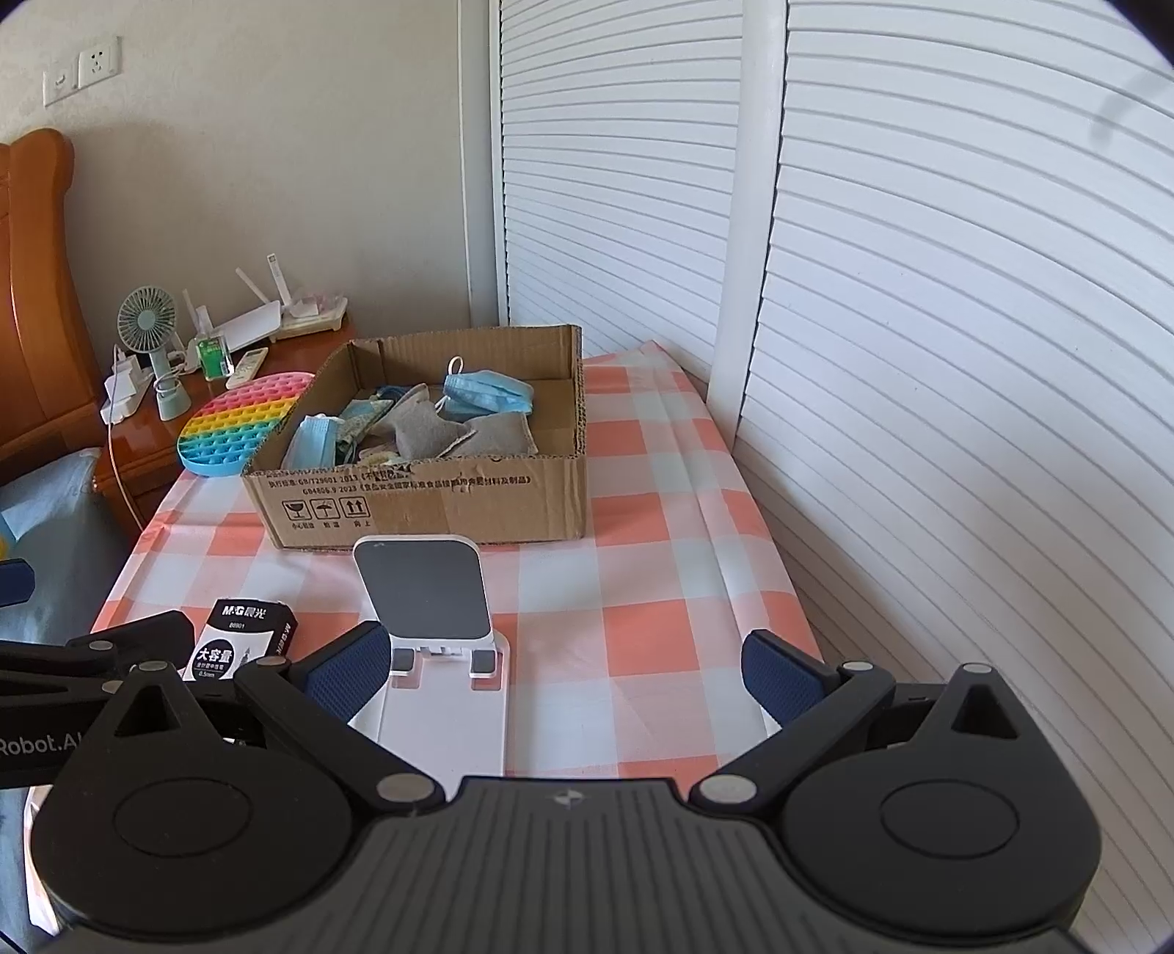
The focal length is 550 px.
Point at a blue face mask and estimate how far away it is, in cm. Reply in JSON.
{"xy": [495, 392], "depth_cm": 49.7}
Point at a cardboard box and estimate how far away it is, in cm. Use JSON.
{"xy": [478, 498], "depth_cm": 37.3}
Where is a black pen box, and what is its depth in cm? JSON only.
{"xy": [242, 630], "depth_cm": 31.8}
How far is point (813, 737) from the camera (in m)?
0.07
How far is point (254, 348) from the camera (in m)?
0.85
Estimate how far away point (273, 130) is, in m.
0.74
